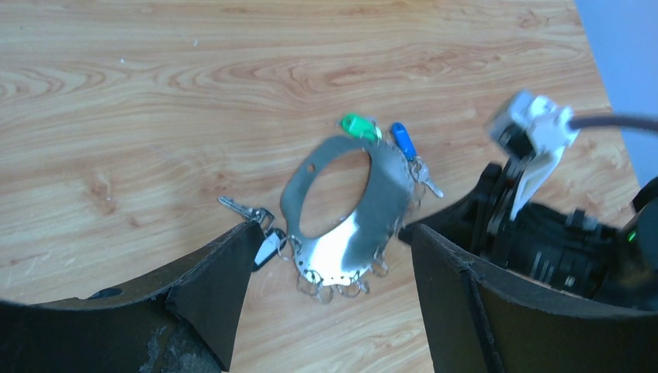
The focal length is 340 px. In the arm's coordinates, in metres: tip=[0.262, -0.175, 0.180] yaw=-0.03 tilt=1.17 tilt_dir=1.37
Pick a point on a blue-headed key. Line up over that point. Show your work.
Blue-headed key: pixel (400, 135)
Going straight down, the gripper lands at: (259, 251)
Offset right in the picture ≈ 0.148 m
Offset up in the picture ≈ 0.135 m
Picture right, in the arm's axes = (cos(yaw), sin(yaw)) = (cos(-0.03), sin(-0.03)) = (1.000, -0.030)
Picture up, in the arm's axes = (-sin(yaw), cos(yaw)) = (0.030, 1.000)
Move = offset right × picture right + offset up × picture up = 0.148 × (1.000, -0.030) + 0.135 × (0.030, 1.000) = (0.152, 0.131) m
New position = tip + move = (0.262, -0.175) + (0.152, 0.131) = (0.414, -0.044) m
Length of the move = √(0.152² + 0.131²) = 0.201 m
Lined up already (within 0.02 m)? 0.201 ≥ 0.02, so no
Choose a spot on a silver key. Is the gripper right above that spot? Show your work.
Silver key: pixel (421, 170)
Going straight down, the gripper lands at: (259, 251)
Offset right in the picture ≈ 0.181 m
Offset up in the picture ≈ 0.099 m
Picture right, in the arm's axes = (cos(yaw), sin(yaw)) = (cos(-0.03), sin(-0.03)) = (1.000, -0.030)
Picture up, in the arm's axes = (-sin(yaw), cos(yaw)) = (0.030, 1.000)
Move = offset right × picture right + offset up × picture up = 0.181 × (1.000, -0.030) + 0.099 × (0.030, 1.000) = (0.184, 0.094) m
New position = tip + move = (0.262, -0.175) + (0.184, 0.094) = (0.446, -0.081) m
Length of the move = √(0.184² + 0.094²) = 0.207 m
Lined up (within 0.02 m)? 0.207 ≥ 0.02, so no
